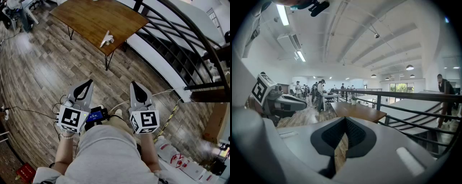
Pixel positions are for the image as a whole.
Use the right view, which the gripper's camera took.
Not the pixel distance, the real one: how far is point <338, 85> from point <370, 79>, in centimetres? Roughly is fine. 352cm
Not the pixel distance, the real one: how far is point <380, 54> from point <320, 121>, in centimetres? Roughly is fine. 522cm
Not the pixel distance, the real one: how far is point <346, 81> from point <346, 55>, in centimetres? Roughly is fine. 229cm
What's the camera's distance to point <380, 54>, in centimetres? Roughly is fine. 316cm
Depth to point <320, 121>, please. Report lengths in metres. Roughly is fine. 1.60m
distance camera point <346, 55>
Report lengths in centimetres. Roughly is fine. 372cm
